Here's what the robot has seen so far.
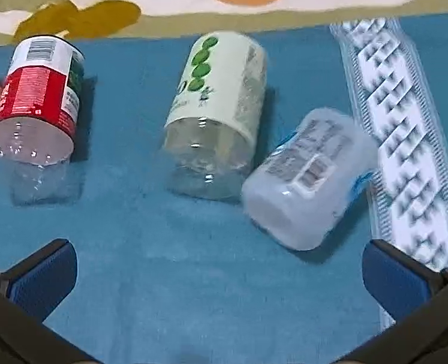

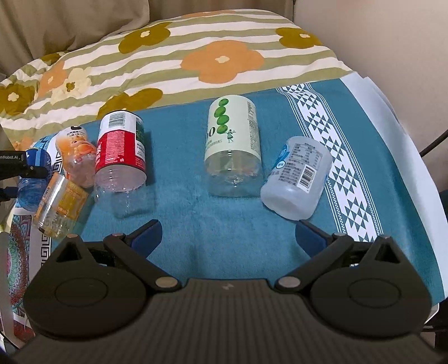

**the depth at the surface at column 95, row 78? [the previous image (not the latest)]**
0.371 meters

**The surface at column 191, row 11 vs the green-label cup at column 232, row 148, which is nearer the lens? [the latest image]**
The green-label cup at column 232, row 148

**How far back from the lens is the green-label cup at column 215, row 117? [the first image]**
0.268 meters

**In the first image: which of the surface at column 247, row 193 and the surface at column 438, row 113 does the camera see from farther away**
The surface at column 438, row 113

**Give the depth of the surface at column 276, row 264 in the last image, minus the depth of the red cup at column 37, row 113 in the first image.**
-0.083 meters

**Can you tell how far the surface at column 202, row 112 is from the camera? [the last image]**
0.298 meters

